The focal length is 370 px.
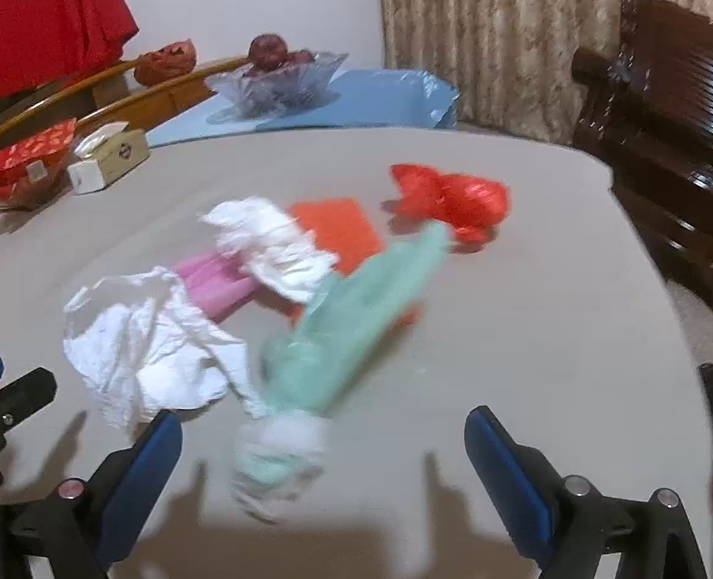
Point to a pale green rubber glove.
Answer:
[353,318]

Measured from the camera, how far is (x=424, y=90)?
0.809 m

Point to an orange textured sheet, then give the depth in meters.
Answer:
[341, 228], 0.254 meters

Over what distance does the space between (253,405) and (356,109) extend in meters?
0.532

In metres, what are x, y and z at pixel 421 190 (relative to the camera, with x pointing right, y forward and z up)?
(0.046, 0.253, 0.070)

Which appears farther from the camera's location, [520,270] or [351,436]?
[520,270]

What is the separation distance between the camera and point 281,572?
0.360ft

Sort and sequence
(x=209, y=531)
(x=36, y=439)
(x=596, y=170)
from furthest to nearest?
1. (x=596, y=170)
2. (x=36, y=439)
3. (x=209, y=531)

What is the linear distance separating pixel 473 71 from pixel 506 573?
235.8cm

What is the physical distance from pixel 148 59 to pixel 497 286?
1.425m

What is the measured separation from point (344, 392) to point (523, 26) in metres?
2.197

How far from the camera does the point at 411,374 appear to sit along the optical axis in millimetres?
179

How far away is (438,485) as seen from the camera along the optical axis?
0.135 meters

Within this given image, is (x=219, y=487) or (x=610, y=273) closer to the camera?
(x=219, y=487)

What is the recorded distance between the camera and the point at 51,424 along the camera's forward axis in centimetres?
15.8

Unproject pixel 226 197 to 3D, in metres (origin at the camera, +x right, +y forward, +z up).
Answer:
(-0.129, 0.348, 0.094)

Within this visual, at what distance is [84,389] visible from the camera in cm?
17.8

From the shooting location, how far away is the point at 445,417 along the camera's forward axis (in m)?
0.159

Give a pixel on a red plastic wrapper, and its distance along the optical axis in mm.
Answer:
[449,198], 248 mm

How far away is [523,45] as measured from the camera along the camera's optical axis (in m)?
1.558
